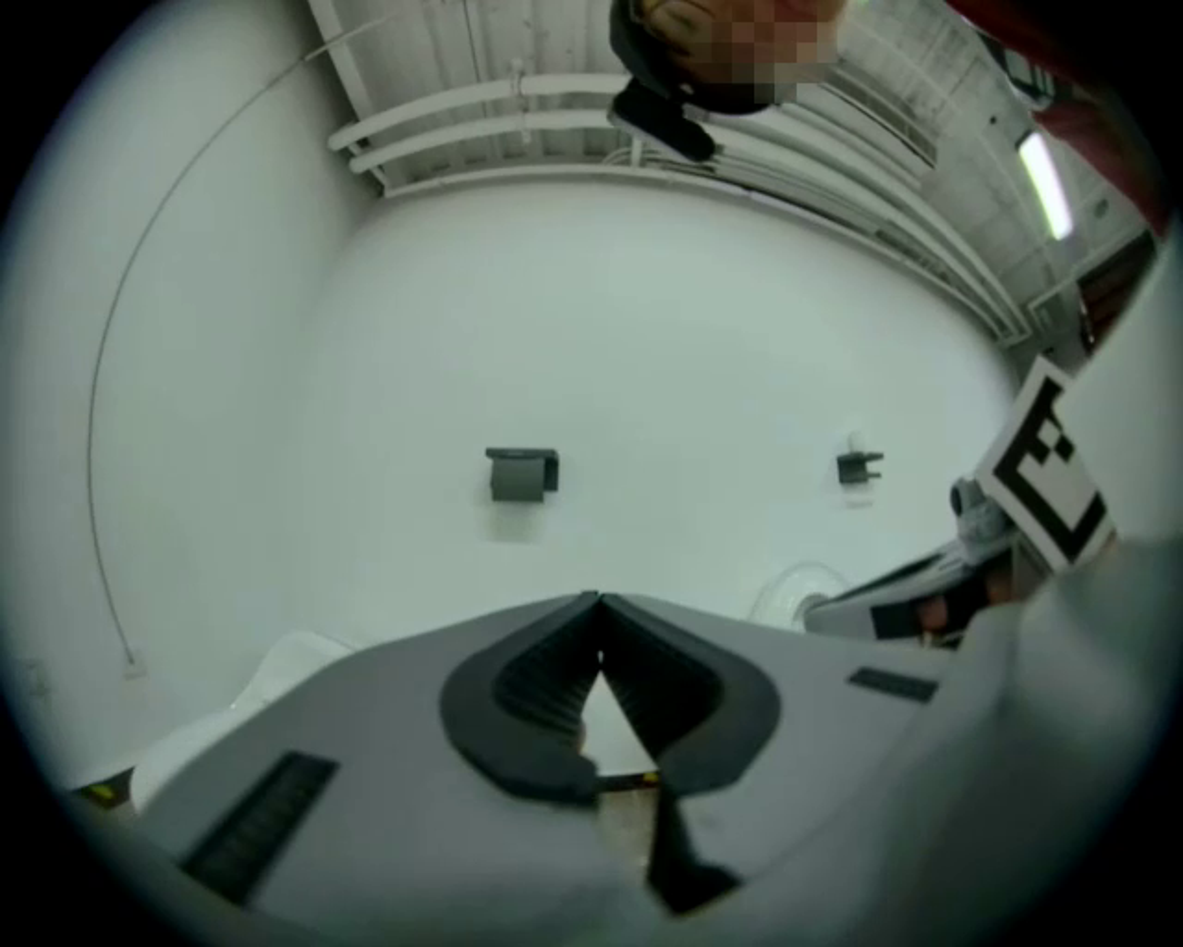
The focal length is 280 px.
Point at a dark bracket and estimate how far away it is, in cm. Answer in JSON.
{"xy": [522, 472], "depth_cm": 65.6}
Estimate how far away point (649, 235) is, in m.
0.935
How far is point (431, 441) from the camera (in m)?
0.752
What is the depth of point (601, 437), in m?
0.783
